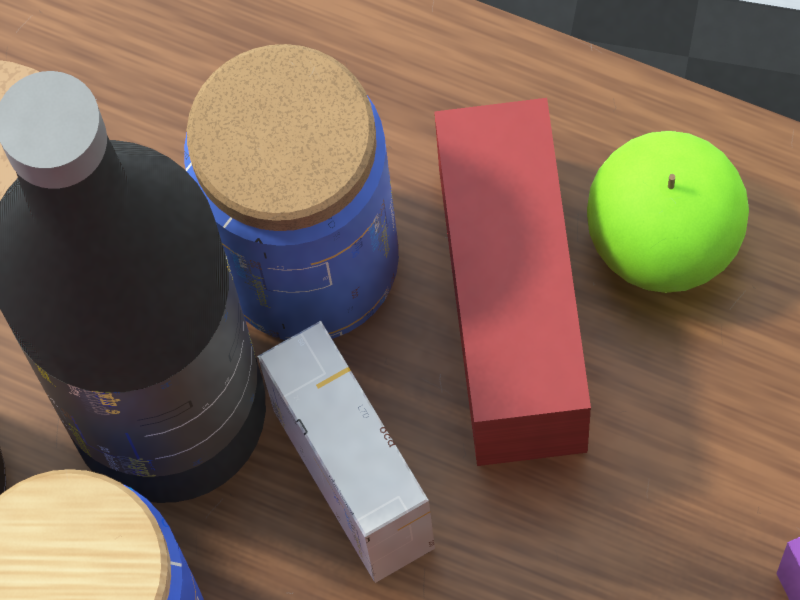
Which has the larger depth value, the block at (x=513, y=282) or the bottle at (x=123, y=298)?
Probably the block.
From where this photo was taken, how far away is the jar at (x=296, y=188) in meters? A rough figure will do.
Approximately 1.02 m.
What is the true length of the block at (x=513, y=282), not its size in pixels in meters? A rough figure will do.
That's around 0.13 m.
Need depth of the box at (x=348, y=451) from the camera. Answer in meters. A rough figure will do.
Roughly 1.06 m from the viewpoint.
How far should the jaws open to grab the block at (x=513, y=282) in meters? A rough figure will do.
Roughly 0.04 m.
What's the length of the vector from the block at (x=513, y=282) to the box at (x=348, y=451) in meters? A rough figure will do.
Around 0.09 m.
